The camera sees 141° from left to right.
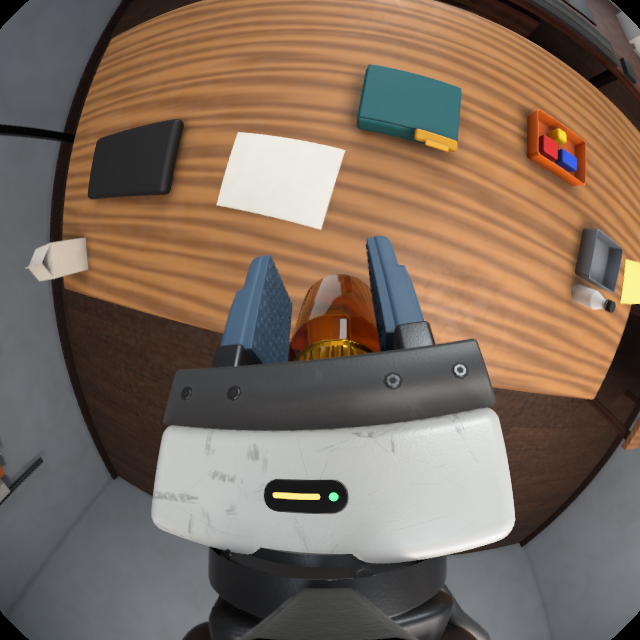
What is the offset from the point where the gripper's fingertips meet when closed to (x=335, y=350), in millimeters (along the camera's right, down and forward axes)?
(4, 35, -22)

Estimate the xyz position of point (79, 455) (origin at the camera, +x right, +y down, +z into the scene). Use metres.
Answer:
(-2.736, 1.541, 1.766)

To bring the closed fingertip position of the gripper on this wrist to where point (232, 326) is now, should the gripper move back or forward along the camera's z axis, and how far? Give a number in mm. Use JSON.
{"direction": "back", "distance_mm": 36}

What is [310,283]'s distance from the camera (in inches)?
19.45

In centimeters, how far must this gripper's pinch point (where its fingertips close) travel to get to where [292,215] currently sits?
37.1

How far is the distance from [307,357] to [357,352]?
21 millimetres

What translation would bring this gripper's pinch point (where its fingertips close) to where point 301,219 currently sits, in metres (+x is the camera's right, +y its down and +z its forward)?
(-0.037, -0.162, 0.326)

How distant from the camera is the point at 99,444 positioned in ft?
6.791

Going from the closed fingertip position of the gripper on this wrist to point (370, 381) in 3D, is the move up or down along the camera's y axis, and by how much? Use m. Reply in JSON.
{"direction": "down", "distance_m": 0.038}

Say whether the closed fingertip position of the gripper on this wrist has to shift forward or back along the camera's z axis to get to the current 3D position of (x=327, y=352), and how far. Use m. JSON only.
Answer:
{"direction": "back", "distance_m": 0.022}

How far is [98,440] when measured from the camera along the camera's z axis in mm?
2060

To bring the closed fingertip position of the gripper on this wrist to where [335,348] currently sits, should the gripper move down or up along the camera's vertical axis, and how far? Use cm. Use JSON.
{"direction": "down", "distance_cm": 3.5}

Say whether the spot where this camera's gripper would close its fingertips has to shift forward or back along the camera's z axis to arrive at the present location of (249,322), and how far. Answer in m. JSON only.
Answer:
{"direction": "back", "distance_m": 0.035}

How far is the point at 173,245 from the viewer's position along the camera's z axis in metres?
0.501

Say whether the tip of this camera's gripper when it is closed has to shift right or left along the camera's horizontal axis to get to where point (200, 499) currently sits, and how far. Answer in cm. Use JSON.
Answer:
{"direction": "left", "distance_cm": 3.3}

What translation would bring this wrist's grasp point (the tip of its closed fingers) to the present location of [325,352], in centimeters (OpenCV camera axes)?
(0.0, 3.6, -2.3)

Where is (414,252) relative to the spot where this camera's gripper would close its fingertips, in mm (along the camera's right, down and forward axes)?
(173, -102, 322)

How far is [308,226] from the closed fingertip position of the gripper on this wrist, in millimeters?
364
